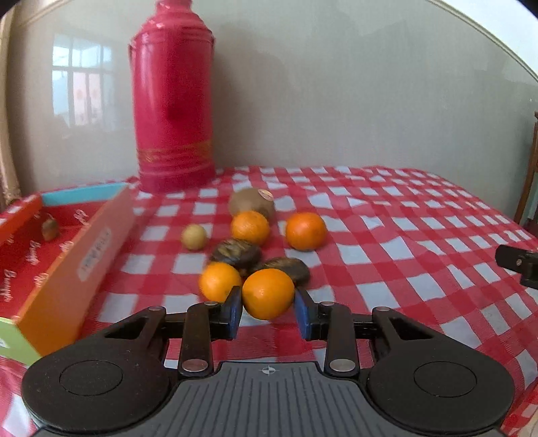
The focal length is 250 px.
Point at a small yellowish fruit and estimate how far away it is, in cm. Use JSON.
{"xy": [194, 236], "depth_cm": 24.2}
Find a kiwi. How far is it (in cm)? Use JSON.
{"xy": [251, 201], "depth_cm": 27.8}
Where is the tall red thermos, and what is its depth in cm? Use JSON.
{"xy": [172, 97], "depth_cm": 30.6}
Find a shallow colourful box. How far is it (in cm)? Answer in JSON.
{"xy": [77, 255], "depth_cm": 15.7}
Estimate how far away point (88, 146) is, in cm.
45.6
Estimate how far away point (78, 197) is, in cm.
26.7
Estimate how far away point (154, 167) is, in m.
0.372
